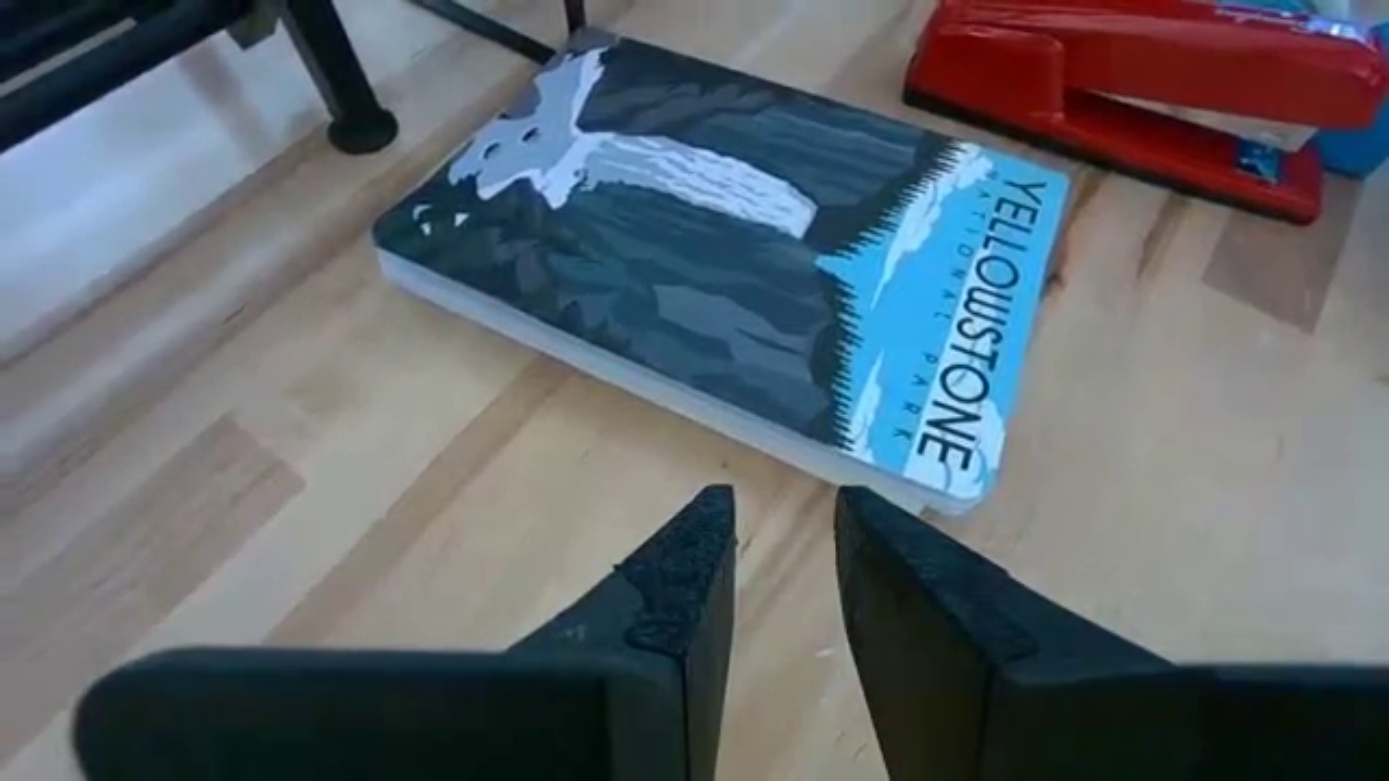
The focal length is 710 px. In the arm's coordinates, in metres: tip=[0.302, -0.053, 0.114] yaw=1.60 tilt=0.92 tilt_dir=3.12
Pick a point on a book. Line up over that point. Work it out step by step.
Book: pixel (754, 248)
Where the gripper would land: (711, 668)
Gap right in the image ~ 0.014 m
Gap up in the image ~ 0.134 m
Image right, in the arm's axes = (cos(yaw), sin(yaw)) = (cos(1.60), sin(1.60)) = (-0.029, 1.000)
Image up, in the arm's axes = (-sin(yaw), cos(yaw)) = (-1.000, -0.029)
Move = gap right * image right + gap up * image up = 0.014 * (-0.029, 1.000) + 0.134 * (-1.000, -0.029) = (-0.134, 0.010) m
Target = tip + move = (0.302, -0.053) + (-0.134, 0.010) = (0.168, -0.043) m
Length of the move = sqrt((-0.134)**2 + 0.010**2) = 0.134 m
Lined up before the move (within 0.02 m)? 0.134 >= 0.02, so no
